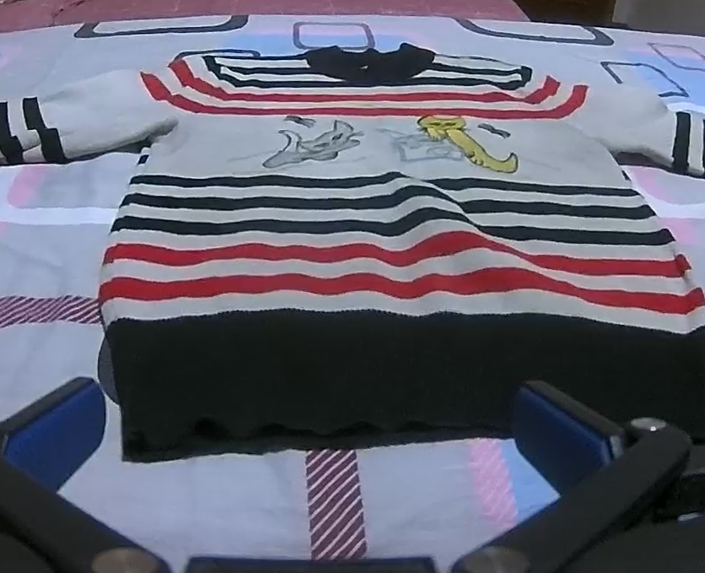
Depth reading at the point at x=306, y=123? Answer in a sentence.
From the look of it, the point at x=306, y=123 is 57.8 cm from the camera.
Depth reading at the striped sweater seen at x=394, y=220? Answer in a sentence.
From the look of it, the striped sweater seen at x=394, y=220 is 45.8 cm from the camera.
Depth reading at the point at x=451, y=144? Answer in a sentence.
From the look of it, the point at x=451, y=144 is 57.0 cm from the camera.
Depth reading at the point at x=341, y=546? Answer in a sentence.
From the look of it, the point at x=341, y=546 is 26.7 cm from the camera.
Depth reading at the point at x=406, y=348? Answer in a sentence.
From the look of it, the point at x=406, y=348 is 36.0 cm from the camera.
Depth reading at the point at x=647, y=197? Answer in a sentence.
From the look of it, the point at x=647, y=197 is 52.2 cm from the camera.
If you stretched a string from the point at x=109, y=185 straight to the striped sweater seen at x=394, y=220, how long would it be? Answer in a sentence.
The segment joining the point at x=109, y=185 and the striped sweater seen at x=394, y=220 has a length of 23.2 cm.
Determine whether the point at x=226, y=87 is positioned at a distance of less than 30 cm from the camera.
No
